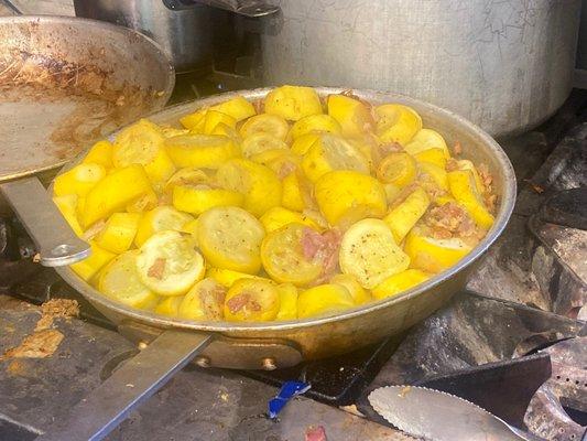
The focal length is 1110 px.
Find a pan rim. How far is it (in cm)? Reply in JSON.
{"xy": [356, 310], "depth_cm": 77.9}
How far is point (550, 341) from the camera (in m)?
0.89
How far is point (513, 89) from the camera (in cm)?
108.5
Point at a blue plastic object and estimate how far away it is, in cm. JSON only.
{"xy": [286, 396], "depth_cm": 82.9}
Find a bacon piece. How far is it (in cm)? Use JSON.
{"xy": [322, 249], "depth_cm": 85.9}
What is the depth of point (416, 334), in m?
0.90
